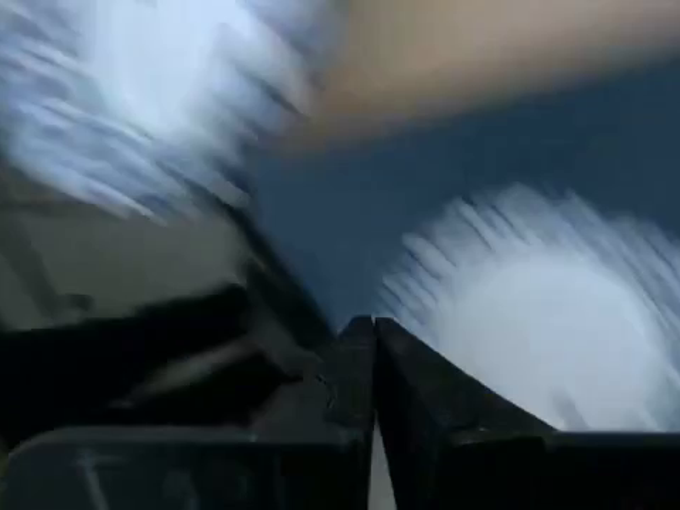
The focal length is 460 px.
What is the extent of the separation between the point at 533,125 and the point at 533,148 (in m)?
0.013

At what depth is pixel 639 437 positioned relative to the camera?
0.035 metres

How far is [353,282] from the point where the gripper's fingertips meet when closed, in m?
0.229

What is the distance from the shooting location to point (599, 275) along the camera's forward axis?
26.6cm

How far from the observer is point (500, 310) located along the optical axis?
0.288 m

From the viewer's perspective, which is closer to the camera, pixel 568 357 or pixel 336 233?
pixel 568 357

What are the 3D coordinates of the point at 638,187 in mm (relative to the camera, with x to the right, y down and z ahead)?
(165, -37, 256)

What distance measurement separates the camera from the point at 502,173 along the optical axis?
28.7 cm

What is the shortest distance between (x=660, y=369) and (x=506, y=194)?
131 millimetres

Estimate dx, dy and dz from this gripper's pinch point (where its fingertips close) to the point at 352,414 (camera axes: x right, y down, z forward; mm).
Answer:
(-7, 2, -48)

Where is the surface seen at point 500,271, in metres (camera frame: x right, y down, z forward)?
(0.100, 0.010, 0.288)

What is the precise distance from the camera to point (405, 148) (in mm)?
314

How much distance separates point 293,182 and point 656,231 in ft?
0.781

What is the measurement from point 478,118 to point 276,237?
17.3 cm

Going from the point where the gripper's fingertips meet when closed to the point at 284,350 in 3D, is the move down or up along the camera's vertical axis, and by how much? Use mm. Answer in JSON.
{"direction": "down", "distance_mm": 49}

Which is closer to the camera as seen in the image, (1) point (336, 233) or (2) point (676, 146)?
(2) point (676, 146)

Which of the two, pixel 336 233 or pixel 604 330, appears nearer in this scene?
pixel 604 330

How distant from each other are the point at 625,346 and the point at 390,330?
0.232 m

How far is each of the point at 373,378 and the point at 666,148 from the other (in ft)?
0.836

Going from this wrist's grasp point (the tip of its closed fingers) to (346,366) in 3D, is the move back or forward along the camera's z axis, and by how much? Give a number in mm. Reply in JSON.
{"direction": "back", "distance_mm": 33}

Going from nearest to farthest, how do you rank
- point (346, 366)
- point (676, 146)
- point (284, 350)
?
point (346, 366), point (676, 146), point (284, 350)

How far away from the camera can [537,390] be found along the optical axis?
0.286 m

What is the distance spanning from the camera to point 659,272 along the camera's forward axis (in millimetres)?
253

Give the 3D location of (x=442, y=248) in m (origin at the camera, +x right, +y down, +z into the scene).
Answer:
(0.067, -0.004, 0.305)

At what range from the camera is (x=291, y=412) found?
6.2 cm

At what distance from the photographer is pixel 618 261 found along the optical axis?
261 millimetres

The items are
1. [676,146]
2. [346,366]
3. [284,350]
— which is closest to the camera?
[346,366]
